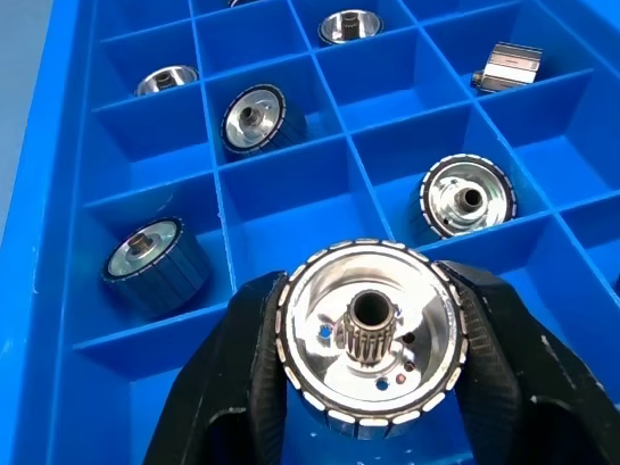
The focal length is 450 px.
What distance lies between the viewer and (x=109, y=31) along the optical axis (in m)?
0.236

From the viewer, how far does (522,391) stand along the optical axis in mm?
65

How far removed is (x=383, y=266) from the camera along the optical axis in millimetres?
98

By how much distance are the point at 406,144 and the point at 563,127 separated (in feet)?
0.236

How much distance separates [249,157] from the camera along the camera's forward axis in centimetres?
18.5

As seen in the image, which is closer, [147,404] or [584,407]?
[584,407]

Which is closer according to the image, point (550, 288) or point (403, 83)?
point (550, 288)

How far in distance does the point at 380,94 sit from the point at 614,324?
0.483 ft

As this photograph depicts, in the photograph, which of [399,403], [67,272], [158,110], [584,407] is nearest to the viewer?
[584,407]

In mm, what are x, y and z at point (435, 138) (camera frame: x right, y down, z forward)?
(50, -38, 179)

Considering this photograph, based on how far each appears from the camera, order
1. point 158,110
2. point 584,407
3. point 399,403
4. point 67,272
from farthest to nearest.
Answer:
point 158,110, point 67,272, point 399,403, point 584,407

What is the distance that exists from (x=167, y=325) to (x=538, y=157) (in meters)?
0.161

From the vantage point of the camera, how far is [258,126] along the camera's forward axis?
0.621 feet

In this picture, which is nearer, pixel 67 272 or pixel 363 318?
pixel 363 318

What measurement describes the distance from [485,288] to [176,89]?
162mm

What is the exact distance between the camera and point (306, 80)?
0.207 m

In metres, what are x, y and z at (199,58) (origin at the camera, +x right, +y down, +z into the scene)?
(-0.052, -0.082, 0.211)

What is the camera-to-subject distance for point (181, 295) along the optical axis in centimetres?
15.8

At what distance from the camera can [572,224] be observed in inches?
5.79

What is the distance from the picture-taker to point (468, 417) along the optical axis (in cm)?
8.9

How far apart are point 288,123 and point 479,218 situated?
0.086 metres

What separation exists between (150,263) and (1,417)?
5.9 cm

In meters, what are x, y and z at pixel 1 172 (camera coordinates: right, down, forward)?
(-0.170, -0.033, 0.248)
